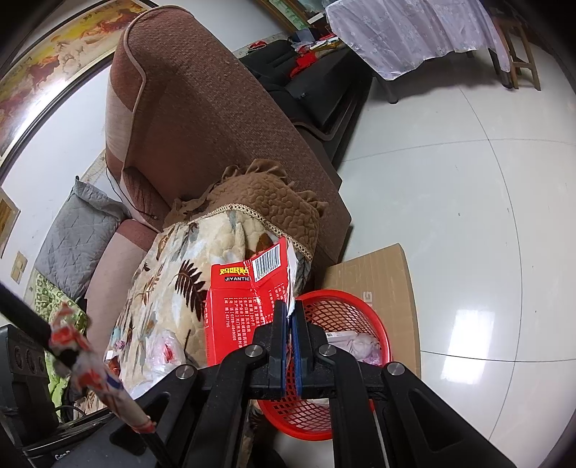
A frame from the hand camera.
camera to the spot at pixel x=439, y=106 distance pls
[inches] Number only.
Answer:
31.2
Hey, which is nearer the camera, the brown sofa @ x=202, y=119 or the basket @ x=338, y=310?
Answer:
basket
camera to the flat cardboard sheet @ x=374, y=274 distance pls
[inches] Number only.
Answer:
18.4
closer one? the red carton @ x=241, y=306 / the spot at pixel x=311, y=90
Answer:
red carton @ x=241, y=306
